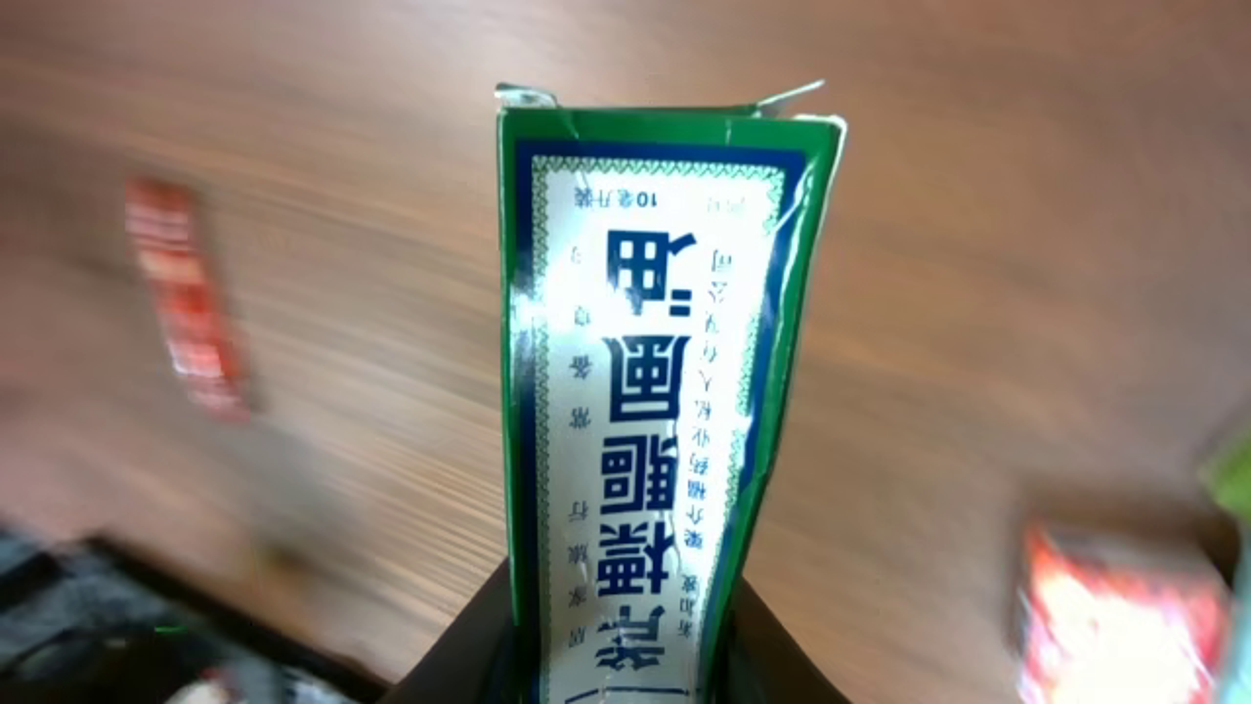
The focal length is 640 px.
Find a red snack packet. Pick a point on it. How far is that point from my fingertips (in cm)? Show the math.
Where the fingertips would meet: pixel (618, 583), depth: about 9.5 cm
Red snack packet: pixel (159, 202), depth: about 38.7 cm
Ahead = object depth - fingertip depth = 38.7 - 9.5 = 29.2 cm
Right of the fingertips: about -28.4 cm
Down from the fingertips: about -12.6 cm
Total distance = sqrt(ahead^2 + right^2 + down^2) = sqrt(29.2^2 + (-28.4)^2 + (-12.6)^2) = 42.6 cm
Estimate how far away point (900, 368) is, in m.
0.252
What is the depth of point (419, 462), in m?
0.376
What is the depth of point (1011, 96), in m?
0.209
